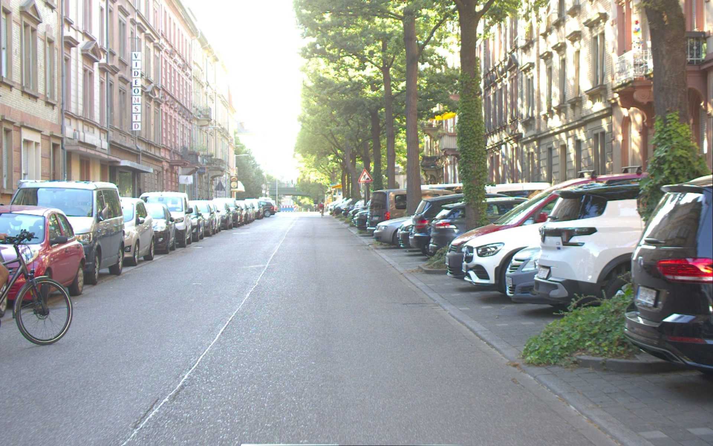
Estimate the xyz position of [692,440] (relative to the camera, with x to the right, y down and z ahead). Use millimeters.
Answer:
(2114, 1378, 7962)

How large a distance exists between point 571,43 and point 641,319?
4280 centimetres

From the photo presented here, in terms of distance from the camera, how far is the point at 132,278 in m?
25.9

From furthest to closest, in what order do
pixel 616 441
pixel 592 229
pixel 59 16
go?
pixel 59 16 → pixel 592 229 → pixel 616 441

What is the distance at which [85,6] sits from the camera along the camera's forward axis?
51.9 metres

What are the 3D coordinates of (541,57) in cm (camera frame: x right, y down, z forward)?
(868, -743, 5906)

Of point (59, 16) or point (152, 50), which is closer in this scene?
point (59, 16)

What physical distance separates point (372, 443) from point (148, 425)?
165cm

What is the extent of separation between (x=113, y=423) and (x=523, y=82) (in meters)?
57.8

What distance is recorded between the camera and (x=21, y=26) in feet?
134

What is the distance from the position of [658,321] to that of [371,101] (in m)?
53.7

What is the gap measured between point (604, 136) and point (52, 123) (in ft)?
65.0

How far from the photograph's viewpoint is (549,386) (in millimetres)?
10553

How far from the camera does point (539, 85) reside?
198ft

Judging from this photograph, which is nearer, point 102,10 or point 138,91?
point 102,10

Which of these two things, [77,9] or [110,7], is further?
[110,7]

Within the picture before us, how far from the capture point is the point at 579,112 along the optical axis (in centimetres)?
5109

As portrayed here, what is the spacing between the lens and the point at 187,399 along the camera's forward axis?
9757mm

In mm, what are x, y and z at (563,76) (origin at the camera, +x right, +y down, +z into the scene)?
(8904, -6005, 54152)

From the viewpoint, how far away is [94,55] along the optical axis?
174ft

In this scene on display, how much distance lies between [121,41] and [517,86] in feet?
68.8

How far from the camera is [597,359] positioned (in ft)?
36.3

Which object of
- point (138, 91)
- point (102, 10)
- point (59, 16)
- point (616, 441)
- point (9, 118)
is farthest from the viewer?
point (138, 91)
